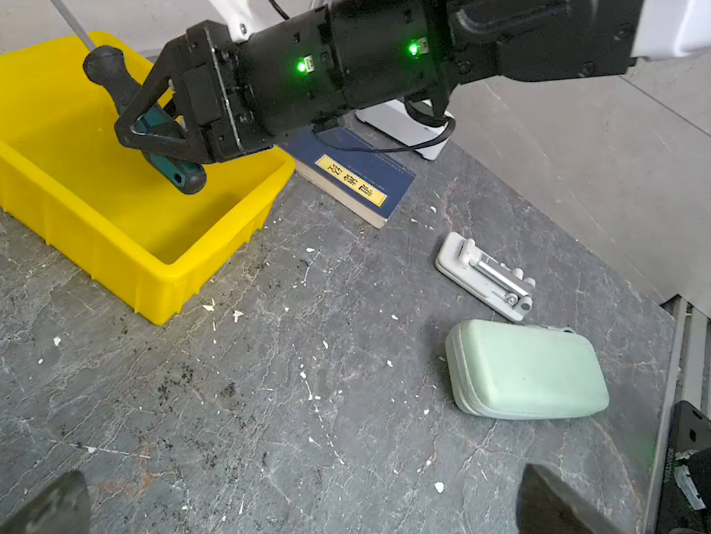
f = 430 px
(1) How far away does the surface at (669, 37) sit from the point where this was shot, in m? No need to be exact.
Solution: 0.19 metres
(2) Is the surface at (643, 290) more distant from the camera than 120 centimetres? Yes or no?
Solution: no
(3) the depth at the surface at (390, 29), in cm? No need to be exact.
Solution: 21 centimetres
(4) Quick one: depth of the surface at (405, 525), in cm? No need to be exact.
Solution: 32 centimetres
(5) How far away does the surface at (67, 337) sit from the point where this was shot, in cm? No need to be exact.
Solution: 29 centimetres
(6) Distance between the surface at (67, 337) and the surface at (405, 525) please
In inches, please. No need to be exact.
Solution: 11 inches
